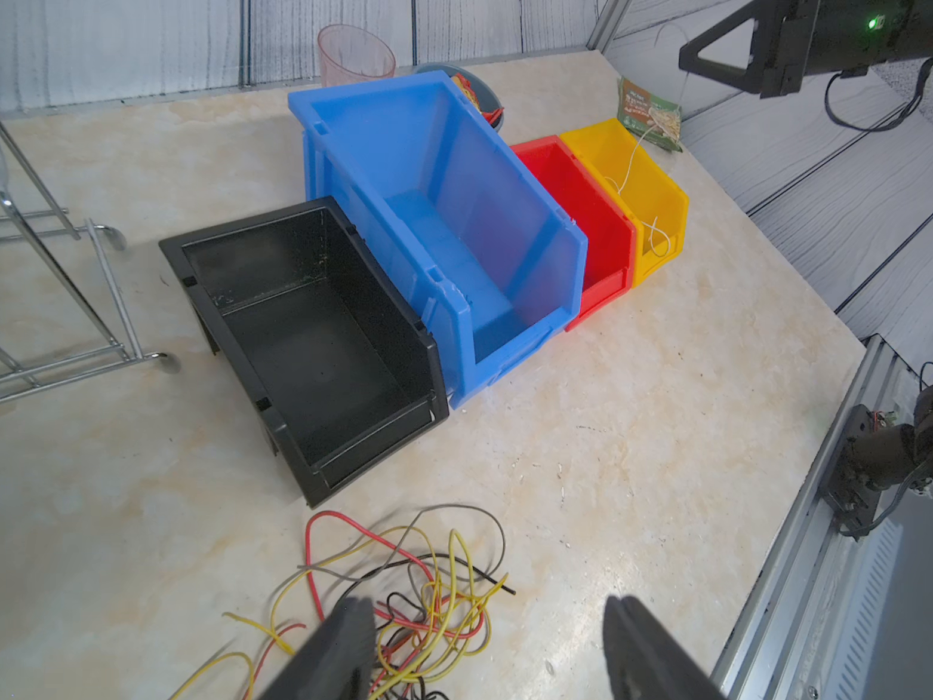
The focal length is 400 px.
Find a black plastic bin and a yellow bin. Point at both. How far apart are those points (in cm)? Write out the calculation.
Black plastic bin: at (327, 344), depth ~ 33.3 cm
Yellow bin: at (653, 202), depth ~ 50.3 cm
Offset across the image ~ 39.0 cm
Depth offset = 50.3 - 33.3 = 17.0 cm
Distance = sqrt(offset across the image**2 + depth offset**2) = sqrt(39.0**2 + 17.0**2) = 42.5 cm
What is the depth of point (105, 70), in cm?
34.2
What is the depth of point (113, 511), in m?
0.25
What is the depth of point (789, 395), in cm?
53.0
